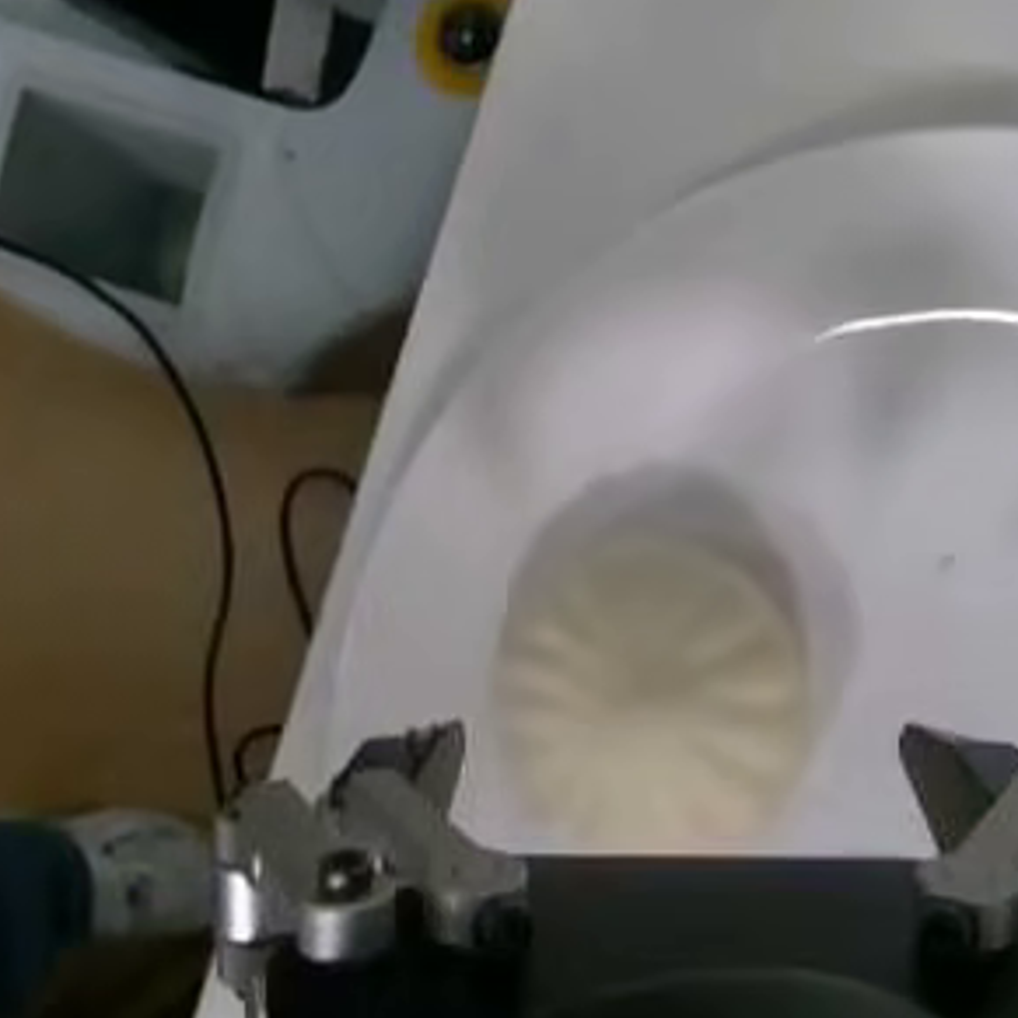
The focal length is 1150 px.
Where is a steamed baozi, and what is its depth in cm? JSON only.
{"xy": [652, 659], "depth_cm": 25.6}
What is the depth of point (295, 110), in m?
0.844
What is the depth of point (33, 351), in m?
1.132
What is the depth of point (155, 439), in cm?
111.6
